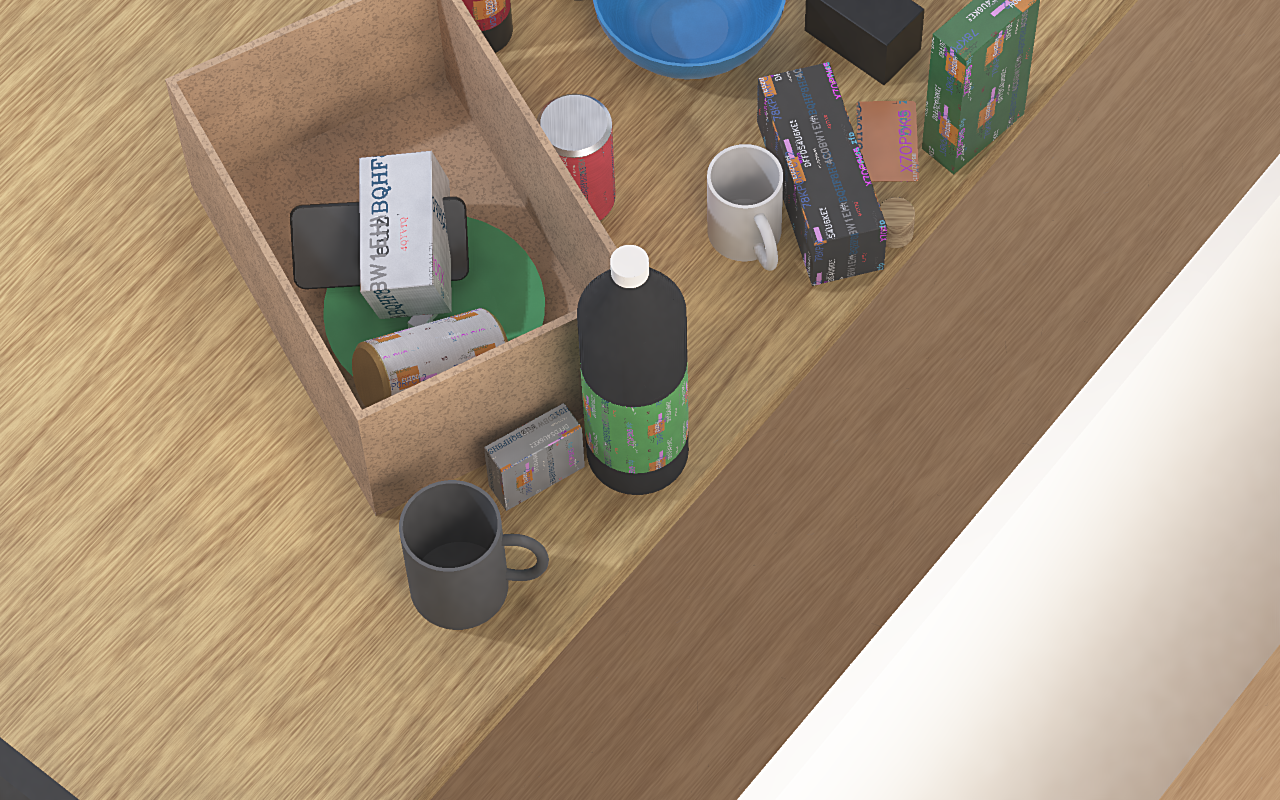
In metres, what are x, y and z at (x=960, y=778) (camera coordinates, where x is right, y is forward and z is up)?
(0.260, 2.775, -0.307)

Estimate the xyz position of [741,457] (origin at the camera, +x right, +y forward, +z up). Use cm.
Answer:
(11.8, 398.6, -6.7)

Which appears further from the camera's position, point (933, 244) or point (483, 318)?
point (933, 244)

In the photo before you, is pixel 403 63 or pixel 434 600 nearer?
pixel 434 600

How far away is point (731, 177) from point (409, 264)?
1.000 ft

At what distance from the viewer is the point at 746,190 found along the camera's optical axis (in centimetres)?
304.6

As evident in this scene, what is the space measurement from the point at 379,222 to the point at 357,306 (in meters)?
0.09

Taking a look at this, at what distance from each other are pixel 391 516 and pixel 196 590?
0.18 meters

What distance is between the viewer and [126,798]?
9.168 feet

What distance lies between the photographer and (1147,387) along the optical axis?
2517 millimetres

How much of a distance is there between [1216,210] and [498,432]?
150.2 cm

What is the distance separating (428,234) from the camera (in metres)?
2.93

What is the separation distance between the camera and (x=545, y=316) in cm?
300.5

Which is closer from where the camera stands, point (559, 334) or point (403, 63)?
point (559, 334)

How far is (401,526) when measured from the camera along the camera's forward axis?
109.69 inches

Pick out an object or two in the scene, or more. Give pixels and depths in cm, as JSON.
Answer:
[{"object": "box", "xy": [534, 456], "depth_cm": 286.4}, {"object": "can", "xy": [583, 146], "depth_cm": 294.8}]

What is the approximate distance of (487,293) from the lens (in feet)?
9.88

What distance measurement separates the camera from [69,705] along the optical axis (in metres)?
2.84
